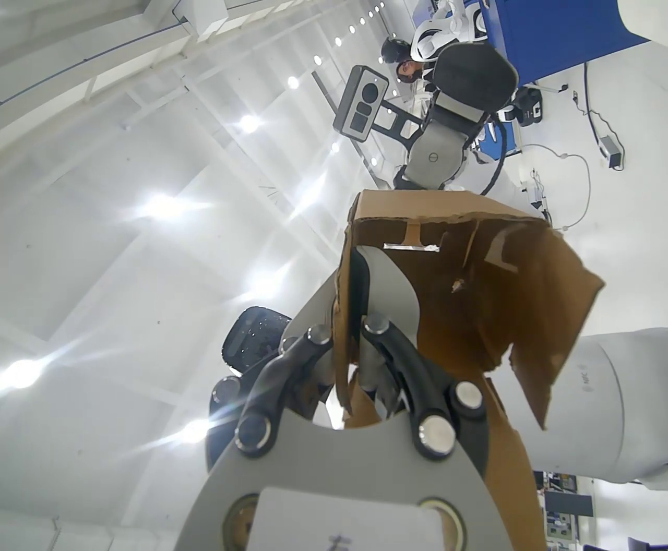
Which one is deeper in the image, the spot at pixel (x=245, y=239) or the spot at pixel (x=115, y=265)?
(1) the spot at pixel (x=245, y=239) (2) the spot at pixel (x=115, y=265)
1
Find the depth of the spot at pixel (x=215, y=363).
(1) 5.0 m (2) 7.4 m (3) 2.3 m (4) 3.4 m
4
How far is the spot at pixel (x=188, y=430) from me, looking through this camera?
(1) 1.5 m (2) 0.4 m (3) 3.1 m (4) 0.7 m
3
Do you think the spot at pixel (x=142, y=256) or the spot at pixel (x=348, y=294) is closer to the camera?
(1) the spot at pixel (x=348, y=294) (2) the spot at pixel (x=142, y=256)
1
Compute the norm of the vector from the spot at pixel (x=142, y=256) to the spot at pixel (x=348, y=294).
(1) 3.8 m (2) 5.4 m
1
What is the depth value of the spot at pixel (x=303, y=134)?
(1) 7.8 m (2) 4.6 m (3) 1.6 m (4) 2.7 m
2
